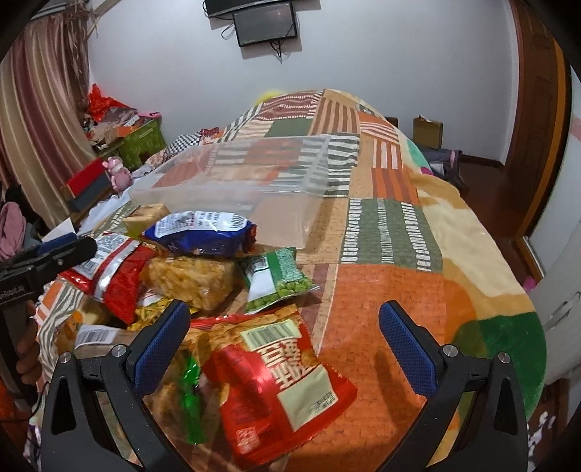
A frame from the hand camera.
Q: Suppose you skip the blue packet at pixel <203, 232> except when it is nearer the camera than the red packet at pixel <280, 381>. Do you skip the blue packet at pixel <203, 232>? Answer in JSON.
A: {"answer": "yes"}
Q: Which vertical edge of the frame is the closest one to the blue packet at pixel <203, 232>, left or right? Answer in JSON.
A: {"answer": "left"}
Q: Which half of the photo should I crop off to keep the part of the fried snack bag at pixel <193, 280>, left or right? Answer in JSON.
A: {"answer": "right"}
